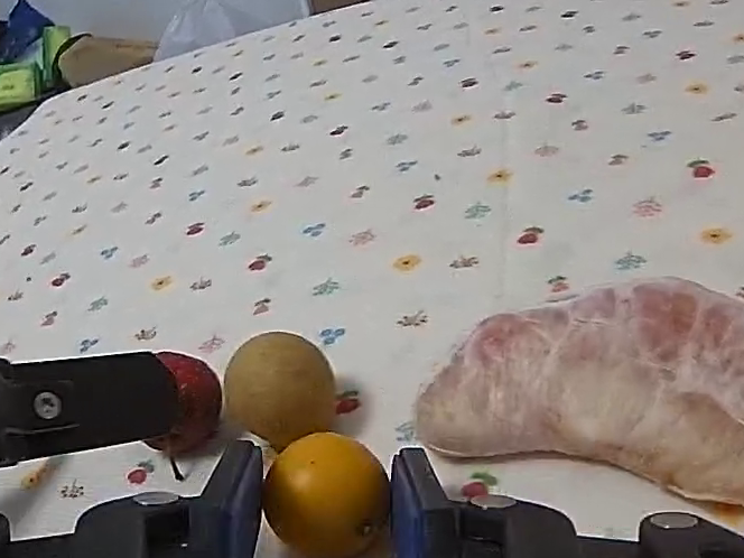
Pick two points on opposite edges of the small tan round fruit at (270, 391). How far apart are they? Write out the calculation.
Real span ≈ 2.6 cm
Edge pixels: (226, 412), (329, 365)
Span in the image = √((329 - 226)² + (412 - 365)²) = 113 px
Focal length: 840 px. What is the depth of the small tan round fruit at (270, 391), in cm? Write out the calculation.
Depth = focal length × real span / span in the image = 840 × 2.6 / 113 = 19.3 cm
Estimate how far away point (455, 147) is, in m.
0.287
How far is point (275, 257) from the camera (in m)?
0.265
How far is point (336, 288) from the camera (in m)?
0.241
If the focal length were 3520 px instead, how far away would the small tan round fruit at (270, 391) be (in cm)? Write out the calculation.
Depth = focal length × real span / span in the image = 3520 × 2.6 / 113 = 81.0 cm
